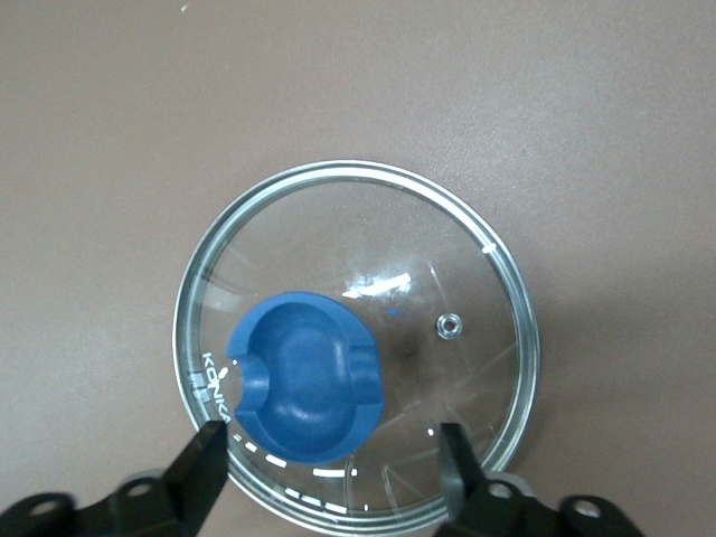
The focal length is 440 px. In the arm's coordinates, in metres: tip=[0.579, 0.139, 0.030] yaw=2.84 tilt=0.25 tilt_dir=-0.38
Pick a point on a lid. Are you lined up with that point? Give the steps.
Lid: at (314, 383)
Going straight down, the gripper lands at: (334, 437)
Error right in the image ≈ -0.002 m
Error up in the image ≈ 0.024 m
Image right, in the arm's axes = (cos(yaw), sin(yaw)) = (cos(2.84), sin(2.84)) = (-0.955, 0.297)
Image up, in the arm's axes = (-sin(yaw), cos(yaw)) = (-0.297, -0.955)
Move = error right · image right + error up · image up = -0.002 · (-0.955, 0.297) + 0.024 · (-0.297, -0.955) = (-0.005, -0.024) m
Target = tip + move = (0.579, 0.139) + (-0.005, -0.024) = (0.574, 0.115) m
Length of the move = √((-0.005)² + (-0.024)²) = 0.025 m
Lined up (within 0.02 m)? 0.025 ≥ 0.02, so no
